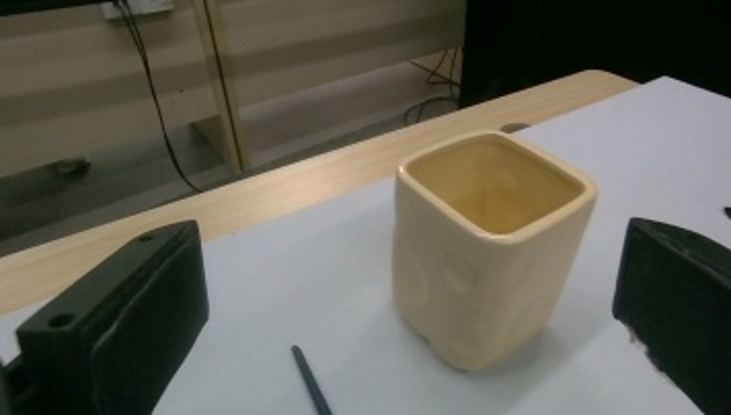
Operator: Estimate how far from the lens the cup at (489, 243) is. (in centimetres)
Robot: 19.4 centimetres
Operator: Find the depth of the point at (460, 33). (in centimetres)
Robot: 184.7 centimetres
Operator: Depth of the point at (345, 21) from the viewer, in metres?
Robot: 1.518 metres
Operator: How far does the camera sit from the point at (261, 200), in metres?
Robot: 0.431 metres
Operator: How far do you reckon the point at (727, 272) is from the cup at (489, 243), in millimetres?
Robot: 125 millimetres
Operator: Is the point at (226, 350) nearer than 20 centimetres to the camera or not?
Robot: No
